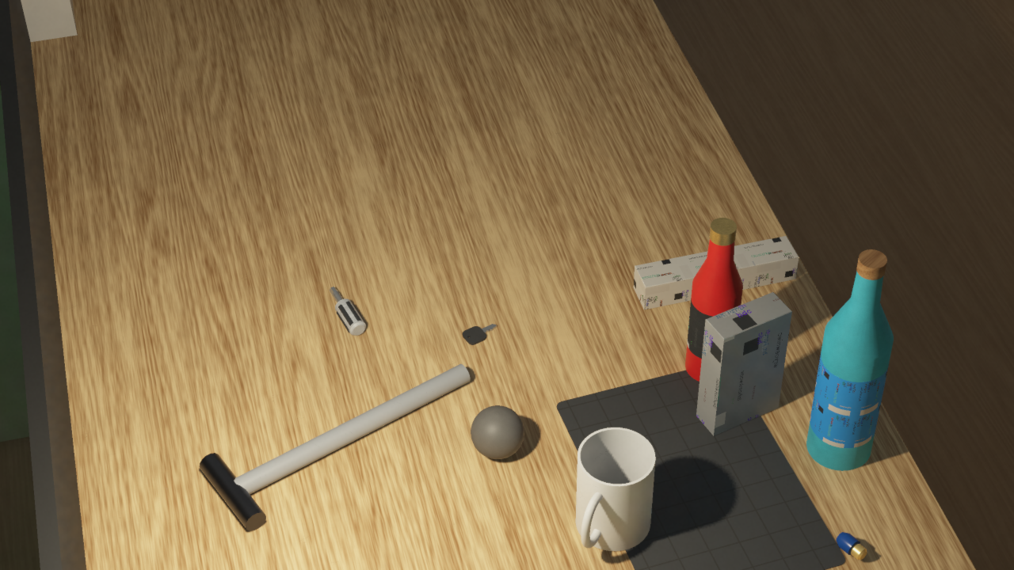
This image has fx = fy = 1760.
The depth of the hammer located at [319, 446] is 2.06 metres.
The z-distance from the camera to the bottle located at [712, 289] is 2.06 metres.
Of the surface at [137, 89] and the surface at [750, 274], the camera is closer to the surface at [750, 274].
The real-world distance between the box located at [681, 271] and the bottle located at [712, 289] is approximately 0.19 metres.
distance from the surface at [137, 89] to the surface at [600, 443] is roughly 1.03 metres
The estimated depth of the box located at [681, 271] from the camera is 2.25 metres.
The actual distance between the surface at [77, 474] and the hammer located at [319, 446] is close to 0.29 metres.
